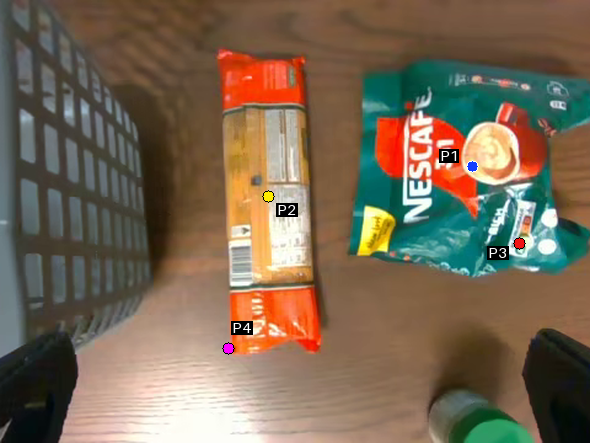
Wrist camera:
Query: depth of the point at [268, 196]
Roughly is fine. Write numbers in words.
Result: thirty-nine centimetres
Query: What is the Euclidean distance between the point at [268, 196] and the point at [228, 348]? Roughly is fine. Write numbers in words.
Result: sixteen centimetres
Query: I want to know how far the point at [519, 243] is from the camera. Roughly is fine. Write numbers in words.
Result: thirty-three centimetres
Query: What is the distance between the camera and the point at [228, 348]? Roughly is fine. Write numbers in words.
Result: forty-one centimetres
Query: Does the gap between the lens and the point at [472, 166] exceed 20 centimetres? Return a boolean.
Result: true
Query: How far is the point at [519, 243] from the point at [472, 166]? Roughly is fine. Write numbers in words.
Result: eight centimetres
